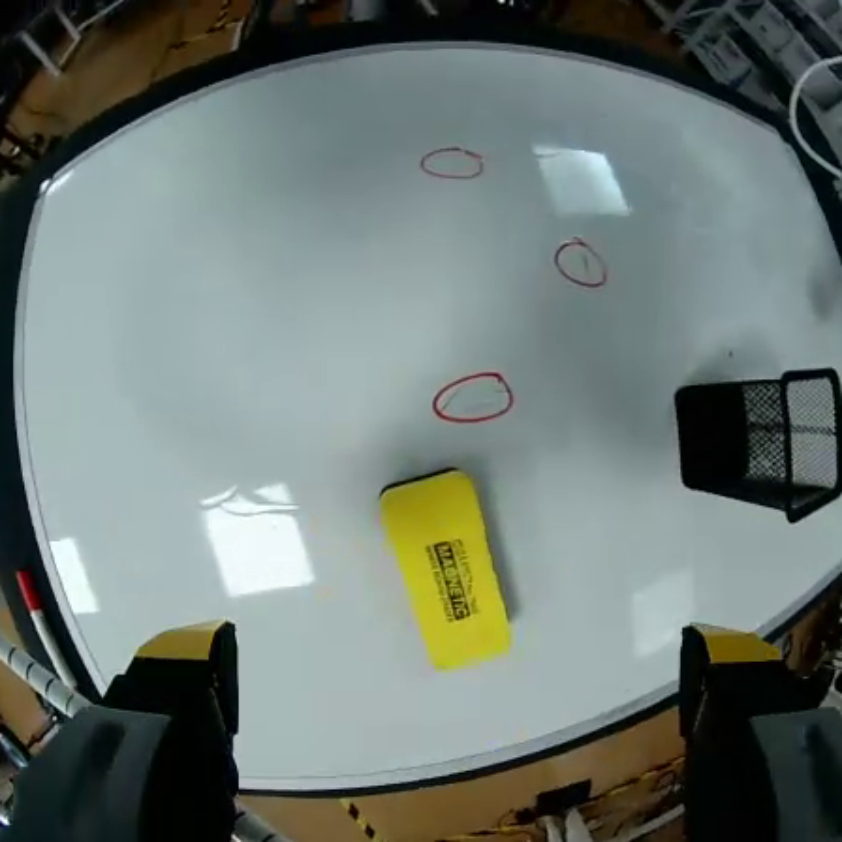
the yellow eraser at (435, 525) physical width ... 47 millimetres.
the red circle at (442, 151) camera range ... 204 millimetres.
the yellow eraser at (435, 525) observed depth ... 196 millimetres.
